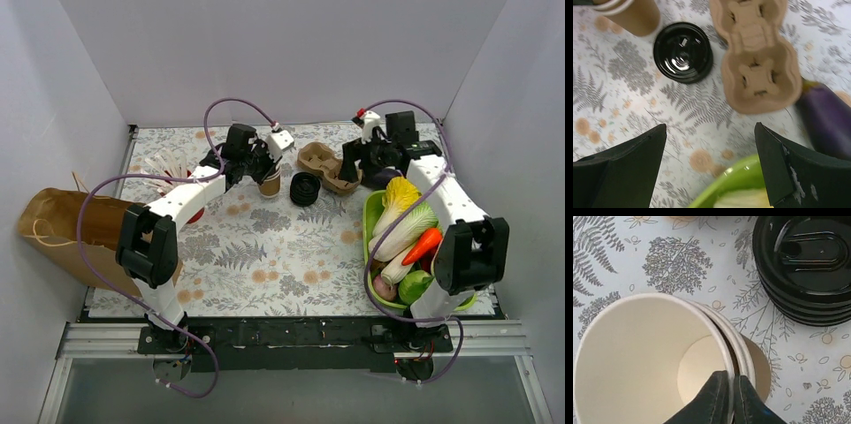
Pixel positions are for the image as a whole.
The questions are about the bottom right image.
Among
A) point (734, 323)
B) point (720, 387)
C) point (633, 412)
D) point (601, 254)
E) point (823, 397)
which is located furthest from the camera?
point (601, 254)

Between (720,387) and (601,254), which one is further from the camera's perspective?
(601,254)

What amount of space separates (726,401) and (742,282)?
19.1cm

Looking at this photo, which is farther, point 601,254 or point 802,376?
point 601,254

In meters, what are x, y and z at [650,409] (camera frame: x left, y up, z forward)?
(0.037, -0.054, 0.213)

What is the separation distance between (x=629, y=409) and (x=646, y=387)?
18mm

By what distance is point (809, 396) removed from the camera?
10.96 inches

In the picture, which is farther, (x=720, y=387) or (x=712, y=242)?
(x=712, y=242)

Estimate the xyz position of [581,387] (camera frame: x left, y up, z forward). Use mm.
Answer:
(64, -34, 177)

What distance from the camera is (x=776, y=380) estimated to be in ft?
0.939

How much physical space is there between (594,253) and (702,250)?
4.13 inches

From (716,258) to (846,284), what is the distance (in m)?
0.124

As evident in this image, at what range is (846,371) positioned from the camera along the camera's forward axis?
274 mm

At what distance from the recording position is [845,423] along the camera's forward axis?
269 mm

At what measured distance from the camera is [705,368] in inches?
8.79

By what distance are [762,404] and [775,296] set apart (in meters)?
0.136

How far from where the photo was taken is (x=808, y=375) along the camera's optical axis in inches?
11.04

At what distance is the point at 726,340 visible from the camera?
15.9 cm

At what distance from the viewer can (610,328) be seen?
0.589 feet

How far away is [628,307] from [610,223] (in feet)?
0.648

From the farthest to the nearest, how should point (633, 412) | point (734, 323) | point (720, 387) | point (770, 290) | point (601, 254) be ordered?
point (601, 254)
point (734, 323)
point (770, 290)
point (633, 412)
point (720, 387)

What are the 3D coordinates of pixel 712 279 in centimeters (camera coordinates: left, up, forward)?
(-0.1, 3.5, 31.0)

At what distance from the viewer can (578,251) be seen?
34.5 centimetres
